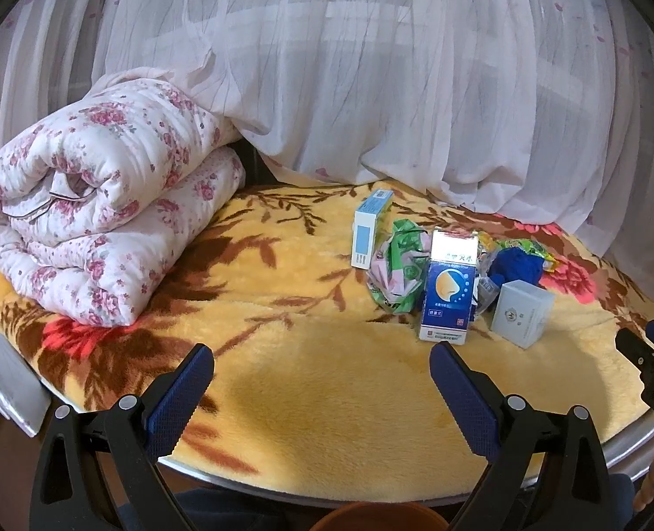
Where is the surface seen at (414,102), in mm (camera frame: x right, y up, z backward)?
(199, 370, -513)

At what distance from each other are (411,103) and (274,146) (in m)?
0.327

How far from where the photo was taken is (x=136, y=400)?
0.201 ft

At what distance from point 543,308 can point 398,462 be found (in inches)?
9.32

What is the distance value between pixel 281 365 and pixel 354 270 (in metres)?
0.200

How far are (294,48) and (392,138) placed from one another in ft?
1.041

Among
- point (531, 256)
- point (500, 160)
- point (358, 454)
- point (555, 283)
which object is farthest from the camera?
point (500, 160)

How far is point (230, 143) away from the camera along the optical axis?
2.174ft

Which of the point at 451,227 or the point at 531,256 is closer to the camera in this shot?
the point at 531,256

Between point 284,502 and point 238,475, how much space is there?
1.76 inches

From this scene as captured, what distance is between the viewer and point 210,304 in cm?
31.3

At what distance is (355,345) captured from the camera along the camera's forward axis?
26.5cm

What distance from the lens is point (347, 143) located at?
59.1cm

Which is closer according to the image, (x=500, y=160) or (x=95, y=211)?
(x=95, y=211)

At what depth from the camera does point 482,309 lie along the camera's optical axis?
1.045 ft

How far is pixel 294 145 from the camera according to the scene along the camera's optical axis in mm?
584

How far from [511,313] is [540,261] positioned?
12.4 centimetres

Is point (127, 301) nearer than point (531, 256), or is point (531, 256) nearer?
point (127, 301)

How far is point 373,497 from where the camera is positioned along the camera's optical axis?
0.158 m

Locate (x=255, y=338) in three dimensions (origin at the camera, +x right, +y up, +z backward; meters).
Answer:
(-0.073, -0.075, -0.267)

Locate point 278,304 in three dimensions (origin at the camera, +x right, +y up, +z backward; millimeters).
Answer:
(-61, -48, -334)

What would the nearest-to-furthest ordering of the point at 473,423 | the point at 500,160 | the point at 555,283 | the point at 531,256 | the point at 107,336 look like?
the point at 473,423 < the point at 107,336 < the point at 531,256 < the point at 555,283 < the point at 500,160

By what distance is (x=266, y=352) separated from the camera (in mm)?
251
